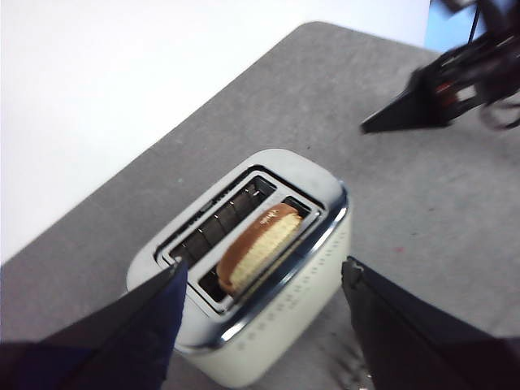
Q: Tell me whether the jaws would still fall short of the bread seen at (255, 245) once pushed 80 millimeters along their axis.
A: Yes
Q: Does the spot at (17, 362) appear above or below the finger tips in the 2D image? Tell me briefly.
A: The spot at (17, 362) appears below the finger tips in the 2D image.
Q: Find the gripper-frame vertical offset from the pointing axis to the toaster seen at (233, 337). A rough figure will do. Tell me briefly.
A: Go 175 millimeters down.
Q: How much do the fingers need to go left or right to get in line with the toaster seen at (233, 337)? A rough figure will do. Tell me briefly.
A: Probably 31 millimeters left.
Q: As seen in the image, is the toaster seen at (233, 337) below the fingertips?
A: Yes.
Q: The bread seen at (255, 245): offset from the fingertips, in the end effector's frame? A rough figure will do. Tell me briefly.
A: You'd move 10 millimeters left, 91 millimeters down and 188 millimeters forward.
